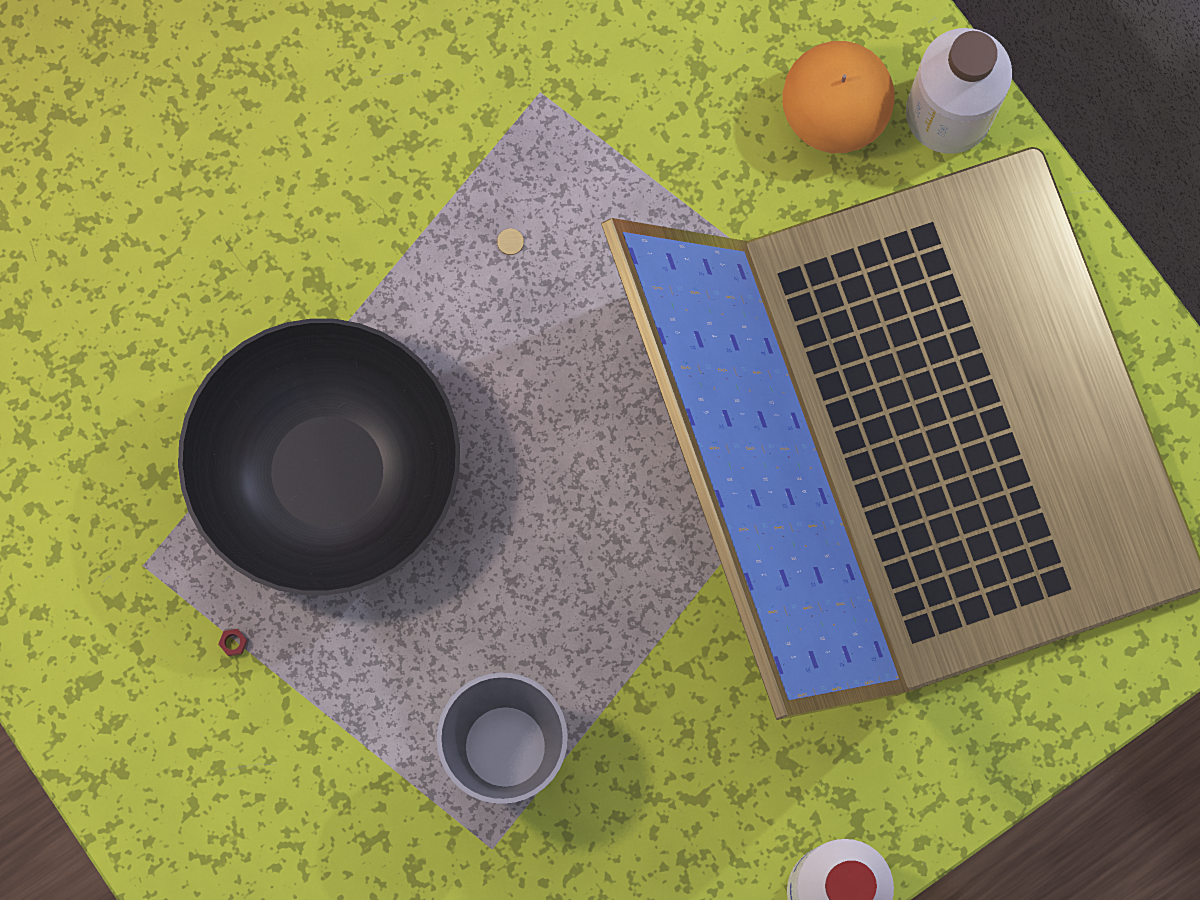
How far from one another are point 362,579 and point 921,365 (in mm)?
397

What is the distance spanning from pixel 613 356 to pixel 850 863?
1.283 feet

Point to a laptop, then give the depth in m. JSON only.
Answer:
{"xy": [908, 433], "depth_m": 1.821}

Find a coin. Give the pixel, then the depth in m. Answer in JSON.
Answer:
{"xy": [510, 241], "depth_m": 1.855}

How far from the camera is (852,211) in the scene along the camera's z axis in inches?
72.81

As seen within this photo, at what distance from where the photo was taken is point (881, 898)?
167.5 centimetres

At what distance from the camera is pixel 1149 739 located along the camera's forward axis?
2.485 m

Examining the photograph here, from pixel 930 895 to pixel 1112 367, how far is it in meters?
0.775

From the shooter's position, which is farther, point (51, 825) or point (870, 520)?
point (51, 825)

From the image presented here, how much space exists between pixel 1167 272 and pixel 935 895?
1.946ft

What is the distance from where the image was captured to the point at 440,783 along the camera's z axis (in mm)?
1789

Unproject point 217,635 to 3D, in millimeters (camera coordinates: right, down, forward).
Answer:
(-251, 122, 1806)

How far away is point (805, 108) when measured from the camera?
1815 millimetres

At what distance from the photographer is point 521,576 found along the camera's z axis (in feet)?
5.953

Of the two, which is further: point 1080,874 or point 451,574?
point 1080,874

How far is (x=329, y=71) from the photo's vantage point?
1.879 meters

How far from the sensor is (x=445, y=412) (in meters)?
1.779

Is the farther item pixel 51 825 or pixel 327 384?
pixel 51 825

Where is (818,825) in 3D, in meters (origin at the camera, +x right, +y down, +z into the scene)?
(0.142, 0.244, 1.786)
